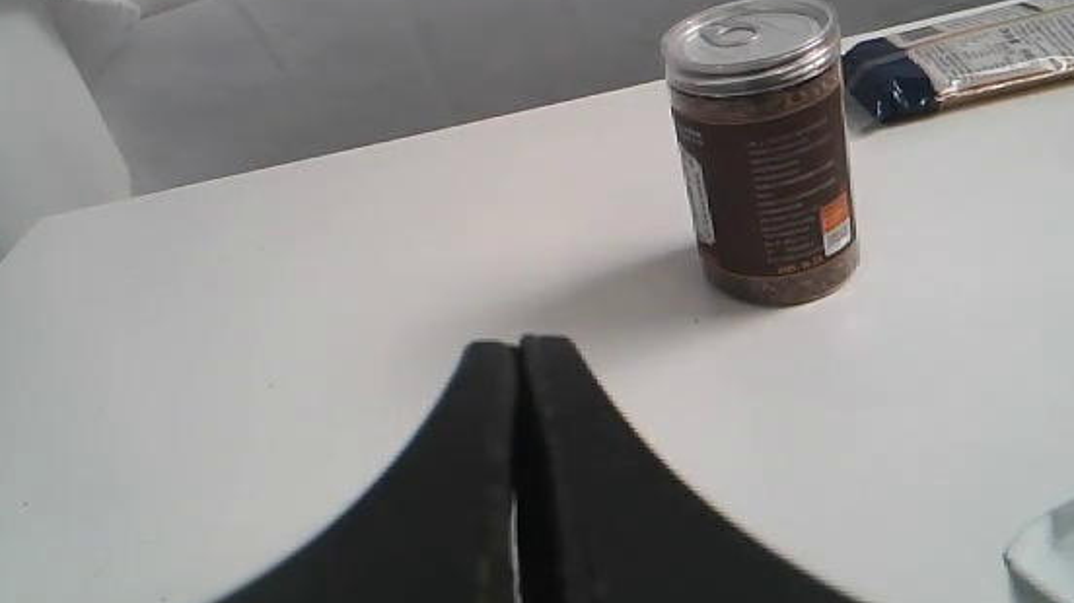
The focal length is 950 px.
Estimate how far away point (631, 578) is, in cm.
6.6
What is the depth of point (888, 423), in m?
0.350
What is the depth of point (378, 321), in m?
0.490
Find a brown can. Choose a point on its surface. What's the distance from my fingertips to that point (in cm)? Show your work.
Where the fingertips would meet: at (523, 447), depth: about 12.0 cm
Brown can: at (761, 148), depth: about 37.8 cm
Forward = object depth - fingertip depth = 37.8 - 12.0 = 25.8 cm
Right of the fingertips: about 9.8 cm
Down from the fingertips: about -4.9 cm
Total distance = sqrt(forward^2 + right^2 + down^2) = sqrt(25.8^2 + 9.8^2 + (-4.9)^2) = 28.0 cm
